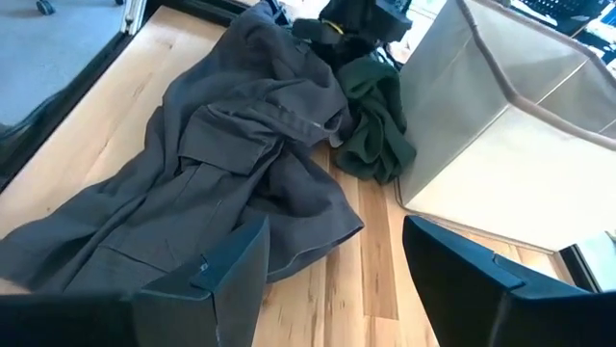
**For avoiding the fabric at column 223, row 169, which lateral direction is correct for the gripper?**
right

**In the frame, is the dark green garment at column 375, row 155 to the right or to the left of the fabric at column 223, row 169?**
right

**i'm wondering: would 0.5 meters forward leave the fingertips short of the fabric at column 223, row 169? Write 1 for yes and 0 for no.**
0

